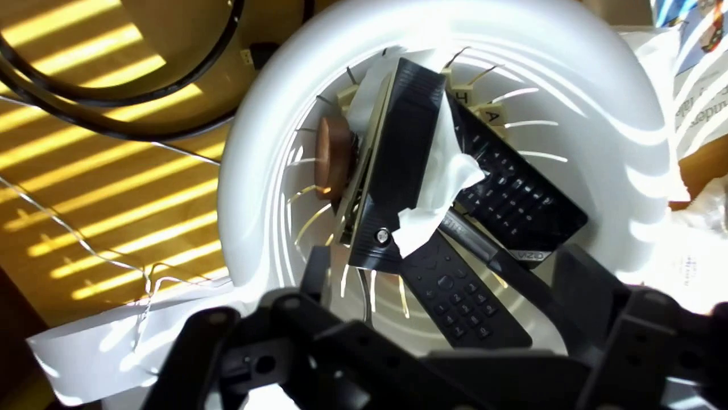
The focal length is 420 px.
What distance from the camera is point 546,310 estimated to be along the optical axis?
0.936ft

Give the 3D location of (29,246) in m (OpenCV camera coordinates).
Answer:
(-0.311, 0.036, 0.385)

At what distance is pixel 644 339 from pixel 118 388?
1.538ft

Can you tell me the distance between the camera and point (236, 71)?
13.81 inches

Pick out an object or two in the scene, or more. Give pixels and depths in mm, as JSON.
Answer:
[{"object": "slim matte black remote control", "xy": [464, 296], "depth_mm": 289}, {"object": "white wrapper", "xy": [438, 188], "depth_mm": 269}, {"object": "glossy black VIZIO remote", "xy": [512, 194], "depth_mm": 288}]

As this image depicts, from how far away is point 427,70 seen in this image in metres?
0.273

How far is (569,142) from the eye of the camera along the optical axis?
28.3 centimetres

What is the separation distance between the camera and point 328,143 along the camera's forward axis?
0.962ft

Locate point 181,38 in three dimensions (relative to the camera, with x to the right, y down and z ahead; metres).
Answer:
(-0.151, -0.138, 0.341)

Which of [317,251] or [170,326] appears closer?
[317,251]

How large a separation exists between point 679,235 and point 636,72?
0.914 feet

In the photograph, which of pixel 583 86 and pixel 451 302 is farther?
pixel 451 302

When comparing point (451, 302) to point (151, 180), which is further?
point (151, 180)

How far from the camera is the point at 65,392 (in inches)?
15.98

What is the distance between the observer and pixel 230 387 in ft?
0.353

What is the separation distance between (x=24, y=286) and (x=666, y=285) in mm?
643

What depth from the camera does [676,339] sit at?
0.305 feet

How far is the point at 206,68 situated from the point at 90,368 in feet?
1.014
